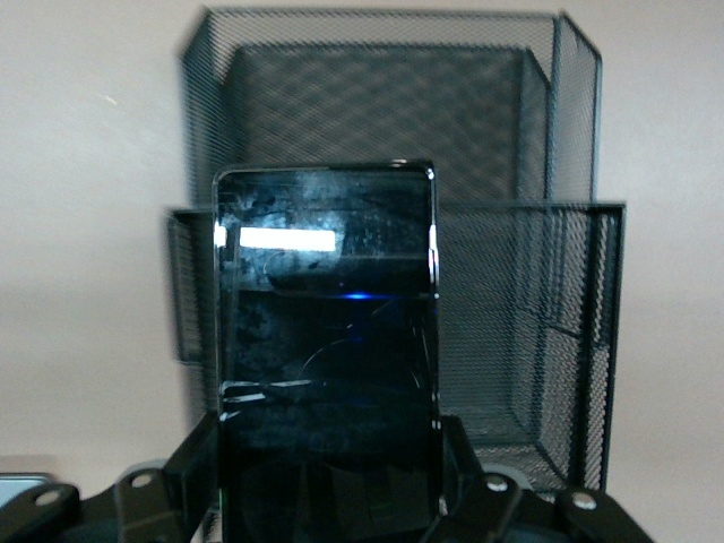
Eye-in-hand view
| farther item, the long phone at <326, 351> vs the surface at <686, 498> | The surface at <686, 498>. |
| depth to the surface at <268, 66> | 359 millimetres. |
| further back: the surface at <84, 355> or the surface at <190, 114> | The surface at <84, 355>. |
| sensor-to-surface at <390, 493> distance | 144 millimetres. |
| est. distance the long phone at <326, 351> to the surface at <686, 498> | 496 millimetres. |
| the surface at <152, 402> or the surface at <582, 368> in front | The surface at <582, 368>. |
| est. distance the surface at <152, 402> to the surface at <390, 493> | 329 millimetres. |
